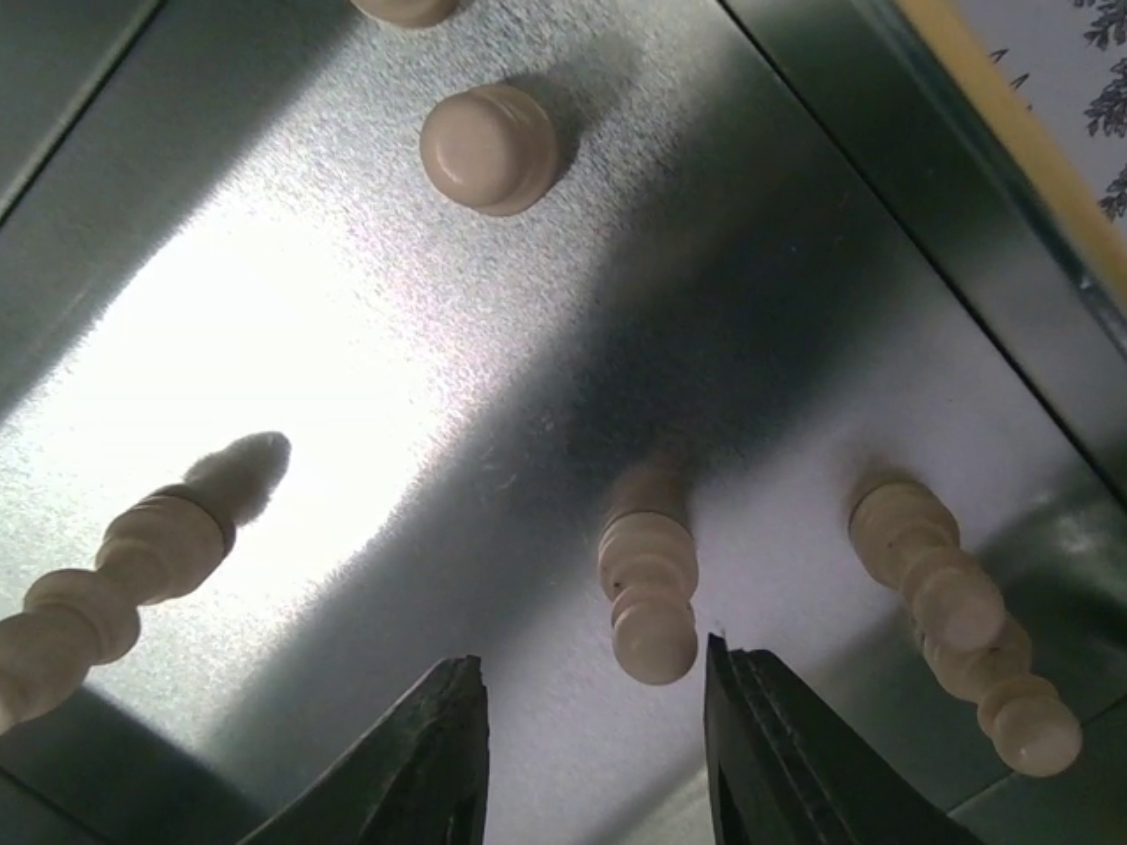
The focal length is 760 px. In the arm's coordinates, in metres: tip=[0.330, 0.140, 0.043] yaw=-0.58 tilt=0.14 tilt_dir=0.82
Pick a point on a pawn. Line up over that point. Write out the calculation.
Pawn: at (647, 550)
Going straight down, the gripper lands at: (611, 671)
Error right in the picture ≈ 0.006 m
Error up in the picture ≈ 0.009 m
Picture right, in the arm's axes = (cos(yaw), sin(yaw)) = (cos(-0.58), sin(-0.58)) = (0.836, -0.548)
Picture up, in the arm's axes = (-sin(yaw), cos(yaw)) = (0.548, 0.836)
Move = error right · picture right + error up · picture up = 0.006 · (0.836, -0.548) + 0.009 · (0.548, 0.836) = (0.010, 0.004) m
Goal = tip + move = (0.330, 0.140) + (0.010, 0.004) = (0.340, 0.144) m
Distance to move = √(0.010² + 0.004²) = 0.011 m
Lined up to begin with (within 0.02 m)? 0.011 < 0.02, so yes
